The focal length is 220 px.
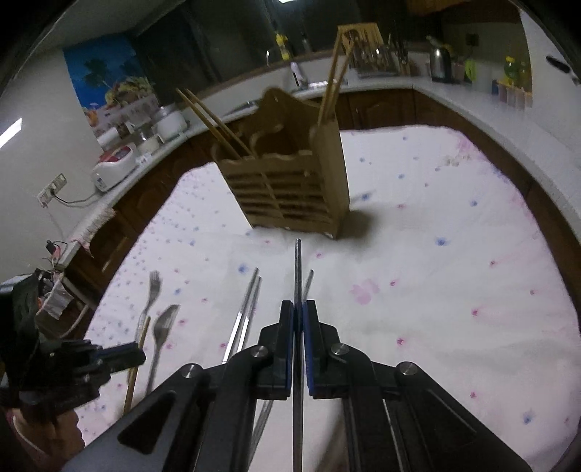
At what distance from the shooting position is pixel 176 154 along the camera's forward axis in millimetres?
1214

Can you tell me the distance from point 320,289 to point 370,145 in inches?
13.83

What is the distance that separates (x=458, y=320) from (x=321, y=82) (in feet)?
5.50

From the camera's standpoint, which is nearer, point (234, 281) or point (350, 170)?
point (234, 281)

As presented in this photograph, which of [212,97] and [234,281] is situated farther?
[212,97]

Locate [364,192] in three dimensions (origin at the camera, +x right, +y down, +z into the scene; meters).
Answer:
(0.106, -0.085, 0.324)

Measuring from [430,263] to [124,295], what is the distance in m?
0.49

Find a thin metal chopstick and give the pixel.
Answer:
[299, 269]

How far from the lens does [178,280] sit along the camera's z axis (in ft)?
1.01

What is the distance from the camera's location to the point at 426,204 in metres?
0.27

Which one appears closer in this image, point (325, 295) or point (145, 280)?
point (325, 295)

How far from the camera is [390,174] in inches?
13.30

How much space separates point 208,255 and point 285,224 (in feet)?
0.43

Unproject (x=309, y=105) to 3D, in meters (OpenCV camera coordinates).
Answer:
(0.017, -0.167, 0.222)

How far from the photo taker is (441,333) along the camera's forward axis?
0.519 ft

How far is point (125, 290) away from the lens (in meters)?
0.34

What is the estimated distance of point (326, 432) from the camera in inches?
5.23

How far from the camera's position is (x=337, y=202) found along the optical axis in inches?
10.22
